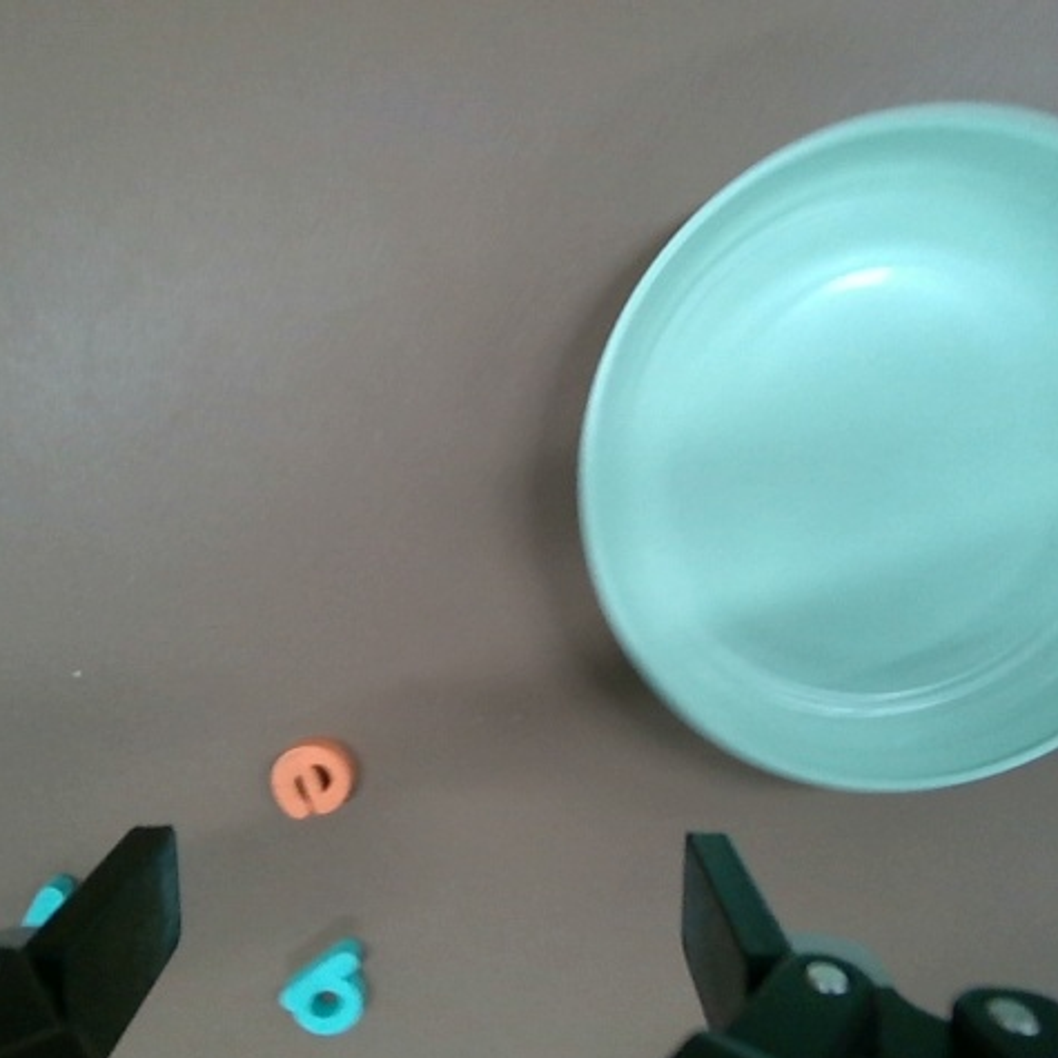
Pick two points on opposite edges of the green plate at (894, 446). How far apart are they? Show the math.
Actual size: about 19.9 cm
Opposite edges: (890, 112), (890, 789)
Size in the image = 789 - 112 = 677 px
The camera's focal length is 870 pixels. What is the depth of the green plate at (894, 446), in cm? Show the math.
Distance = focal length * actual size / size in the image = 870 * 19.9 / 677 = 25.6 cm
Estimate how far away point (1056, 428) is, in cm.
26.8
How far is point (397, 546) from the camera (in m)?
0.280
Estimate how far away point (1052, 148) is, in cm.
23.6
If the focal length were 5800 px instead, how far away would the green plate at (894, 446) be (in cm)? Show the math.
Distance = focal length * actual size / size in the image = 5800 * 19.9 / 677 = 170.5 cm
